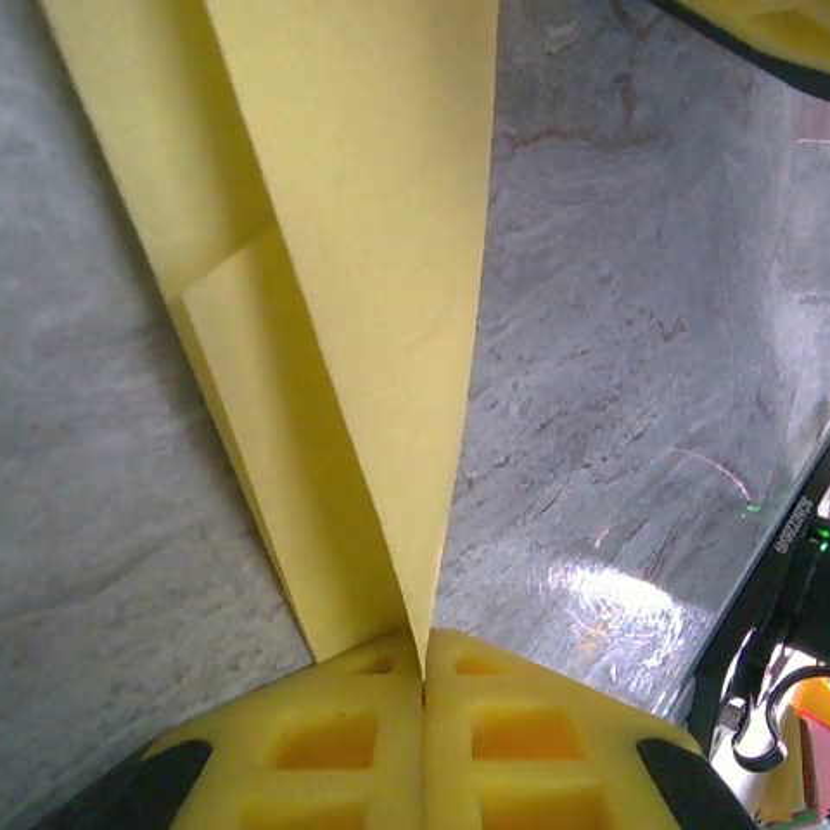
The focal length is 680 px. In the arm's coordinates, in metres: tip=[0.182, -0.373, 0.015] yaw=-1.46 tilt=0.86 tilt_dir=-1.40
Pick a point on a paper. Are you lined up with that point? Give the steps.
Paper: pixel (353, 104)
Where the gripper would land if it went straight down: (403, 661)
Gap right in the image ≈ -0.010 m
Gap up in the image ≈ 0.071 m
Image right, in the arm's axes = (cos(yaw), sin(yaw)) = (cos(-1.46), sin(-1.46)) = (0.111, -0.994)
Image up, in the arm's axes = (-sin(yaw), cos(yaw)) = (0.994, 0.111)
Move = gap right * image right + gap up * image up = -0.010 * (0.111, -0.994) + 0.071 * (0.994, 0.111) = (0.069, 0.018) m
Goal = tip + move = (0.182, -0.373) + (0.069, 0.018) = (0.251, -0.355) m
Length of the move = sqrt(0.069^2 + 0.018^2) = 0.071 m
Lined up (within 0.02 m)? 0.071 >= 0.02, so no
